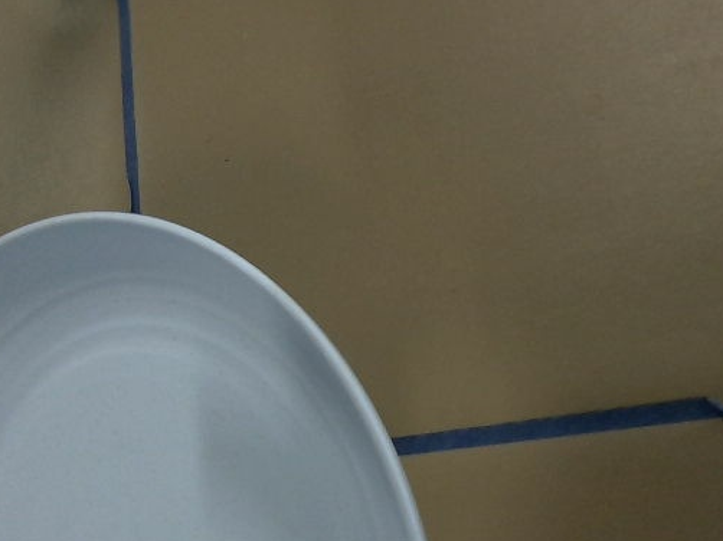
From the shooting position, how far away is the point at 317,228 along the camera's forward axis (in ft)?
1.250

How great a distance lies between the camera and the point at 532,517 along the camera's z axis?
0.305m

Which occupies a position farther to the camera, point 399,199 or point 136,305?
point 399,199

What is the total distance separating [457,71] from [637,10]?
3.65 inches

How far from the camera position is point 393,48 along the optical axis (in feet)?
1.253

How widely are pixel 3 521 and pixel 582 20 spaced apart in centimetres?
33.1

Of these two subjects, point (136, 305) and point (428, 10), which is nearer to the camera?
point (136, 305)

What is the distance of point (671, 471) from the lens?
28.5 cm

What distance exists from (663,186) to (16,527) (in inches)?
11.52

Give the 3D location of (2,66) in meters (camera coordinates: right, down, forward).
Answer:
(-0.275, -0.156, 0.521)

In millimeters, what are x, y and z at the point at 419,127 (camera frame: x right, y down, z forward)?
(32, -78, 366)

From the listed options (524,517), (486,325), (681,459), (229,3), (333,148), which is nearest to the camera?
(681,459)

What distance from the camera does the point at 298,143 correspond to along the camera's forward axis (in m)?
0.397

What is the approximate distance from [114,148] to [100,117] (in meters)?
0.029

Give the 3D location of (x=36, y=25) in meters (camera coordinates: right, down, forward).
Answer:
(-0.245, -0.185, 0.513)

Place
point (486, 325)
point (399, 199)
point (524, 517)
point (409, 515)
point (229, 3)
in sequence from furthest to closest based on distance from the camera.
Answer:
point (229, 3)
point (399, 199)
point (486, 325)
point (524, 517)
point (409, 515)

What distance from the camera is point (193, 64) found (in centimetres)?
44.2

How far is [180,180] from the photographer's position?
0.429m

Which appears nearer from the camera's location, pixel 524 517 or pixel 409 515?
pixel 409 515

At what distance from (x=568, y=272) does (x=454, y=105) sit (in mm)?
110

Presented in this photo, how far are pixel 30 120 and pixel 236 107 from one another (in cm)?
18.1

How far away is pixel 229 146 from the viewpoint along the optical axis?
0.418m

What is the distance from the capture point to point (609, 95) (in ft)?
1.069
